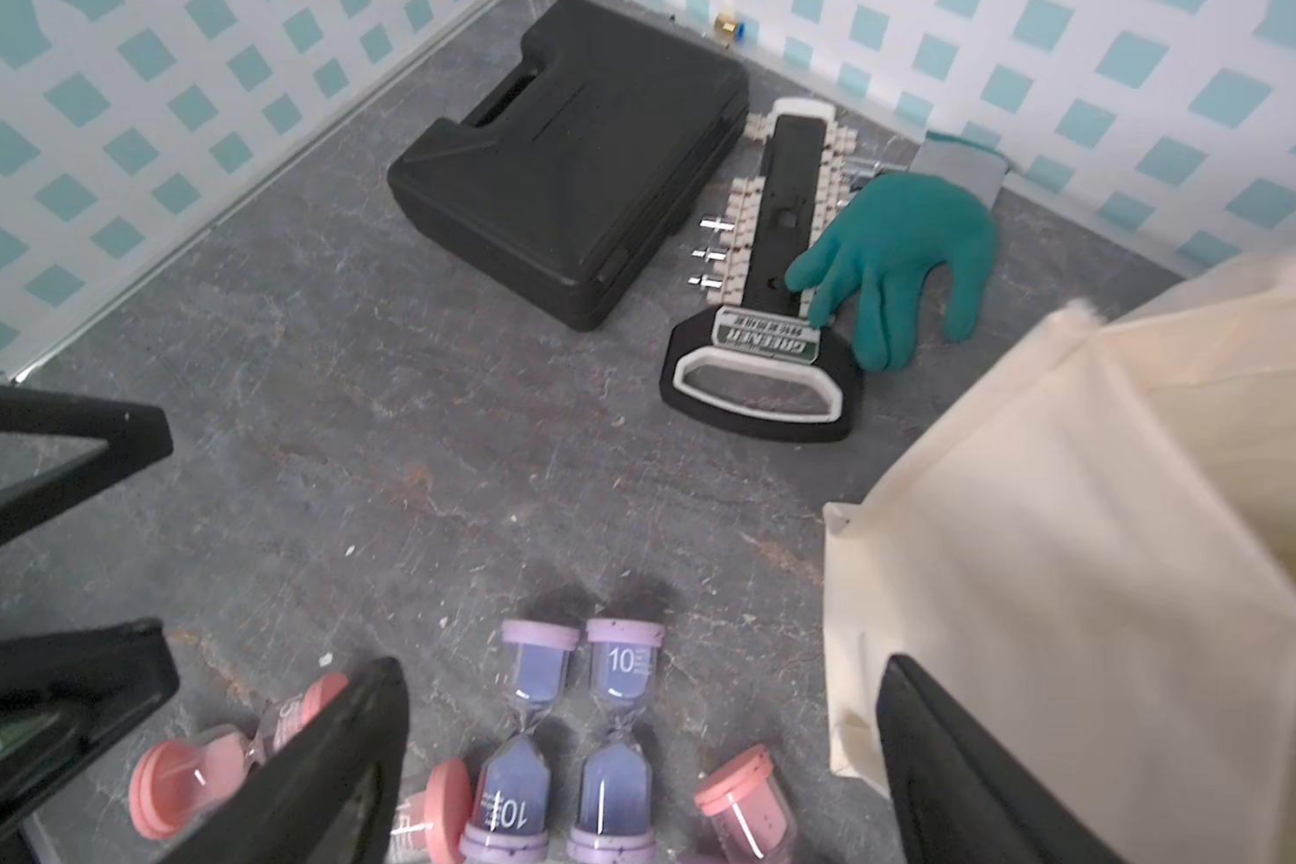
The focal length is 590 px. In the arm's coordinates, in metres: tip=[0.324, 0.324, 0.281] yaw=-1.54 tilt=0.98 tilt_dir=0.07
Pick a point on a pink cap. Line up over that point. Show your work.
Pink cap: pixel (626, 632)
Spot straight below the gripper: (675, 724)
Offset right in the image ≈ -0.025 m
Offset up in the image ≈ 0.039 m
Image right, in the arm's axes = (cos(yaw), sin(yaw)) = (cos(-1.54), sin(-1.54)) = (0.031, -1.000)
Image up, in the arm's axes = (-sin(yaw), cos(yaw)) = (1.000, 0.031)
Move = offset right × image right + offset up × image up = -0.025 × (0.031, -1.000) + 0.039 × (1.000, 0.031) = (0.038, 0.026) m
Goal = tip + move = (0.324, 0.324) + (0.038, 0.026) = (0.362, 0.350) m
Length of the move = √(0.038² + 0.026²) = 0.046 m
Lined up before the move (within 0.02 m)? 0.046 ≥ 0.02, so no
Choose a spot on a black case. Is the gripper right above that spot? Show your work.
Black case: pixel (551, 189)
Spot straight below the gripper: (675, 724)
Offset right in the image ≈ -0.081 m
Offset up in the image ≈ 0.306 m
Image right, in the arm's axes = (cos(yaw), sin(yaw)) = (cos(-1.54), sin(-1.54)) = (0.031, -1.000)
Image up, in the arm's axes = (-sin(yaw), cos(yaw)) = (1.000, 0.031)
Move = offset right × image right + offset up × image up = -0.081 × (0.031, -1.000) + 0.306 × (1.000, 0.031) = (0.303, 0.090) m
Goal = tip + move = (0.324, 0.324) + (0.303, 0.090) = (0.627, 0.414) m
Length of the move = √(0.303² + 0.090²) = 0.316 m
Lined up (within 0.02 m)? 0.316 ≥ 0.02, so no
